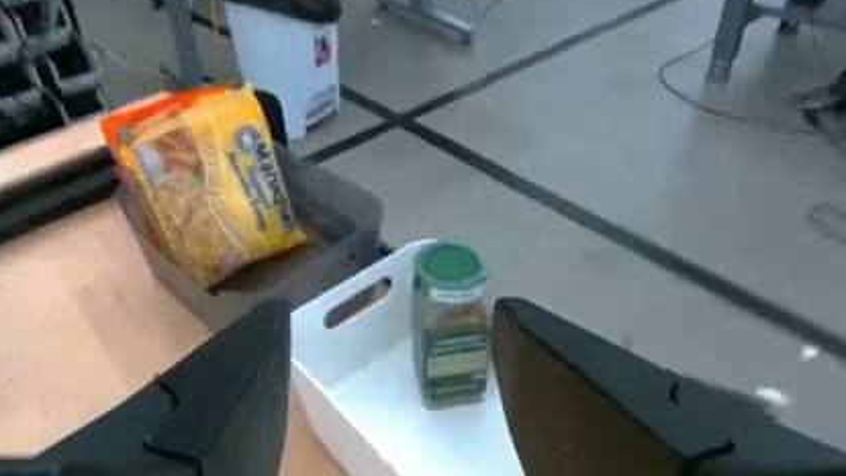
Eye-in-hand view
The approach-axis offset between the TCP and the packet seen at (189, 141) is 408 mm.
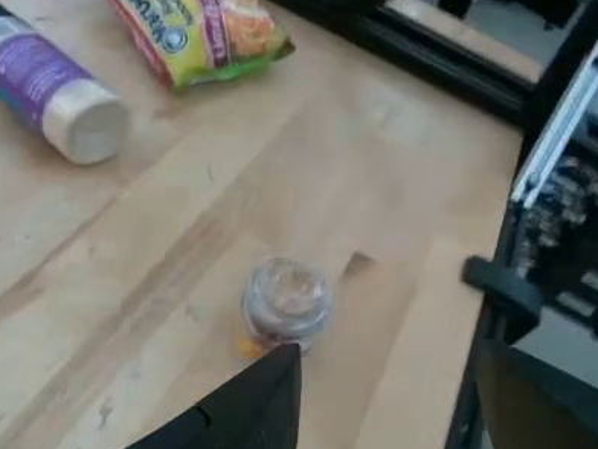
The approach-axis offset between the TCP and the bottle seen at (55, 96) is 189 mm.
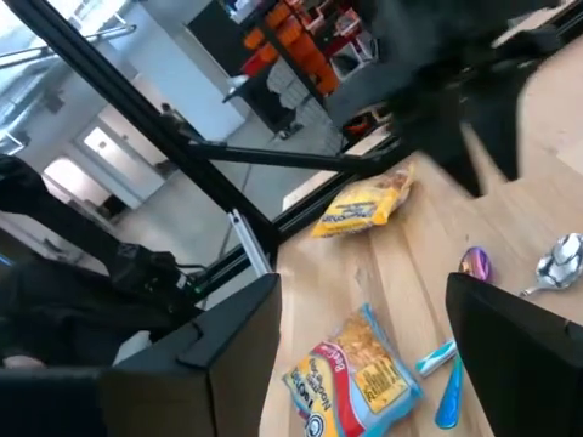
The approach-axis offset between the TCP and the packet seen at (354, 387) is 166 mm.
